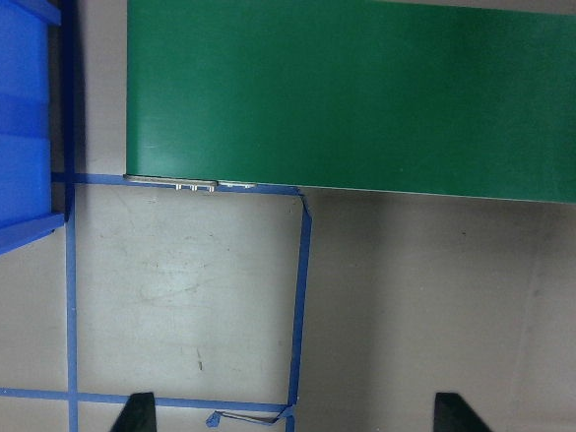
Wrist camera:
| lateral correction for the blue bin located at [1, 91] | left |
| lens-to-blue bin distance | 35 cm |
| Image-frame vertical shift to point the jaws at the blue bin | up |
